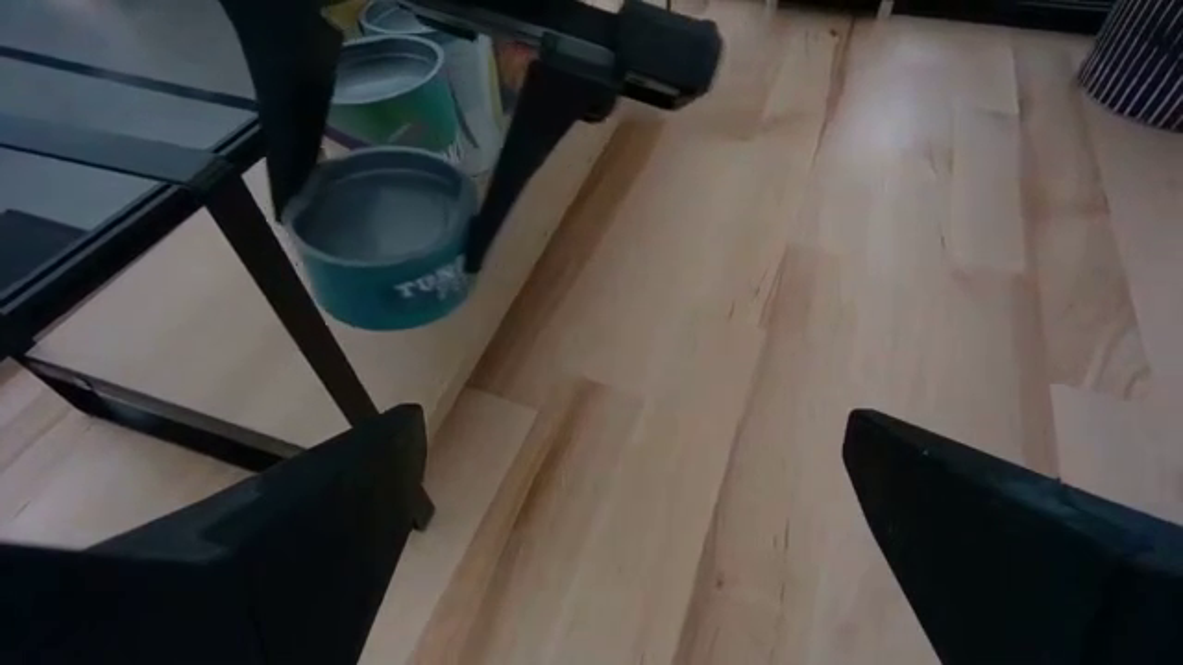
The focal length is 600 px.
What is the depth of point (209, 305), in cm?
27.5
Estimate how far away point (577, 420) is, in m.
0.28
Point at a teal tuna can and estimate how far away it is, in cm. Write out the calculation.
Pixel: (383, 237)
Opposite edges: (291, 238), (466, 238)
Apparent span = 466 - 291 = 175 px
Physical span: about 5.5 cm
Distance from the camera = focal length * physical span / apparent span = 600 * 5.5 / 175 = 18.9 cm
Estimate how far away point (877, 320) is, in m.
0.32
